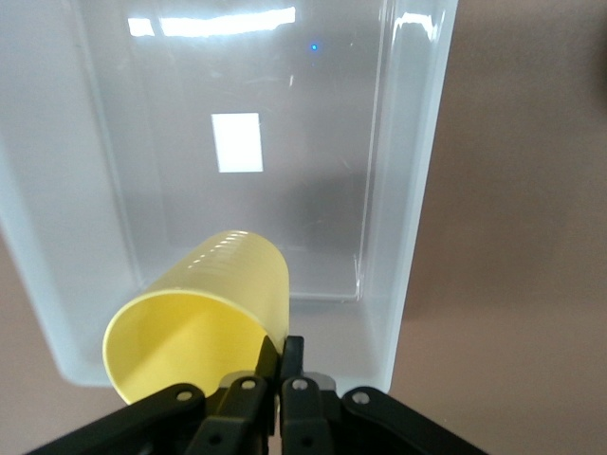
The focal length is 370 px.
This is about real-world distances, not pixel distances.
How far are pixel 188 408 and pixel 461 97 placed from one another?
262 mm

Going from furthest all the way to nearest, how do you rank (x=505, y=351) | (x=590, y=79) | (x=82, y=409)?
(x=82, y=409) > (x=505, y=351) > (x=590, y=79)

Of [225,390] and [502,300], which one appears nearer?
[225,390]

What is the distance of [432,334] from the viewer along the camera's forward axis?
0.36 metres

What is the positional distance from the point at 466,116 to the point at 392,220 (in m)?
0.10

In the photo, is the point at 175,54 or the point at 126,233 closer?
the point at 175,54

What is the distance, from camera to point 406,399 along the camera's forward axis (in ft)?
1.34

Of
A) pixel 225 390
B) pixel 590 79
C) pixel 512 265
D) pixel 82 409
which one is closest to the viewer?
pixel 225 390

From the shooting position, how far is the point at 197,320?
0.672ft

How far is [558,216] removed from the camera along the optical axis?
0.990 feet

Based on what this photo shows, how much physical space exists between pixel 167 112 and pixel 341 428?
0.26 meters

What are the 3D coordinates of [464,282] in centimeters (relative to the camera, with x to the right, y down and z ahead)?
(14.4, 4.6, 33.5)

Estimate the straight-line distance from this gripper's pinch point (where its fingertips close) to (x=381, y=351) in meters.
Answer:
0.12

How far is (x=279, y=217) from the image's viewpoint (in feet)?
1.03

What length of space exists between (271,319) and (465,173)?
0.21 m

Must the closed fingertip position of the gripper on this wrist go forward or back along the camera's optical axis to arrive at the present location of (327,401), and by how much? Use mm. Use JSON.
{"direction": "back", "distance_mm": 48}

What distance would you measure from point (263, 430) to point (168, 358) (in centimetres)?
8.6

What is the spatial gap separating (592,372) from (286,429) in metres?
0.43

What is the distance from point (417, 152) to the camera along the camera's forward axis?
0.19 m

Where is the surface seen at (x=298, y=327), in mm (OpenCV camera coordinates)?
(-7, 83, 319)

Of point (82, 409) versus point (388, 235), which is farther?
point (82, 409)

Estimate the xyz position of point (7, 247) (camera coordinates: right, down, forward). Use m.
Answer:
(-0.280, 0.015, 0.341)

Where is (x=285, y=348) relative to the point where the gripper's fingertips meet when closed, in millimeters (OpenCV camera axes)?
(2, -16, -18)

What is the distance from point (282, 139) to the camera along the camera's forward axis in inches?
11.18

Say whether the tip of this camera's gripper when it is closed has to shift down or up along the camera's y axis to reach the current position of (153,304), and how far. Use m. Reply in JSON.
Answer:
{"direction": "up", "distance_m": 0.027}

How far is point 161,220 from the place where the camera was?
321 millimetres

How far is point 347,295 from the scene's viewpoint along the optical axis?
0.35 meters
